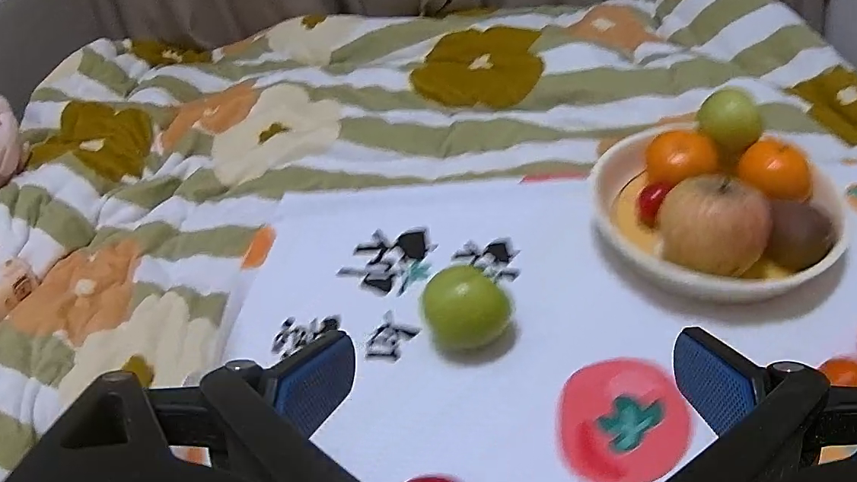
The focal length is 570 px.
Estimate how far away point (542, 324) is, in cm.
35.5
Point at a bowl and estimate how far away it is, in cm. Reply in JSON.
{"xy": [621, 163], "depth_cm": 44.9}
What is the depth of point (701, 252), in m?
0.331
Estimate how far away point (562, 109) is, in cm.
92.9
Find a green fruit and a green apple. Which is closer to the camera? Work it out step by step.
Green fruit: at (731, 118), depth ≈ 42.2 cm
Green apple: at (465, 307), depth ≈ 31.9 cm
Comparison: 31.9 < 42.2
Closer: green apple
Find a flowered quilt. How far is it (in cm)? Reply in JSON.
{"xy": [164, 163], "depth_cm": 89.6}
